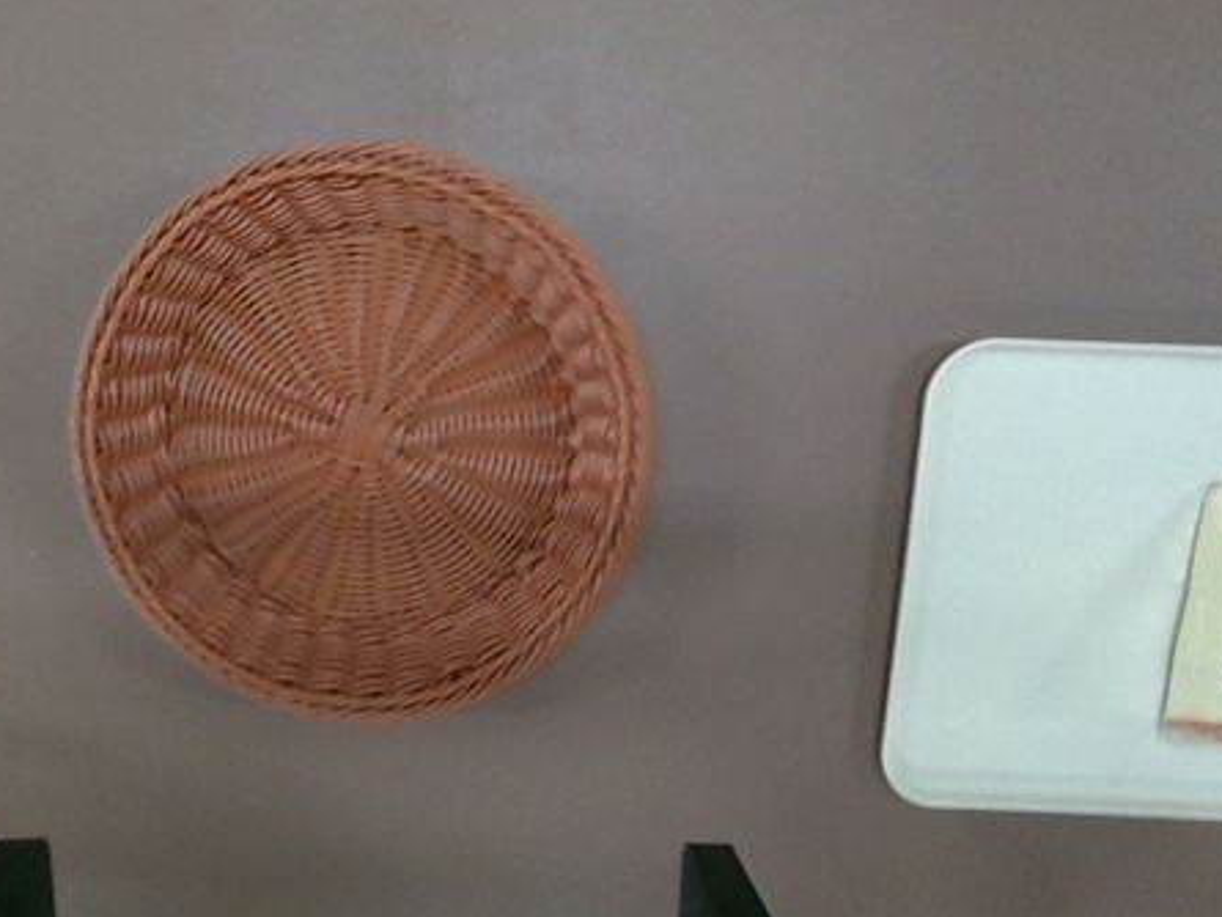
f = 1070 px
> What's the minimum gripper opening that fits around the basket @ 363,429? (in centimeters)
29.2 centimeters
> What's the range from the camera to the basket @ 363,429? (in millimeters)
574 millimeters
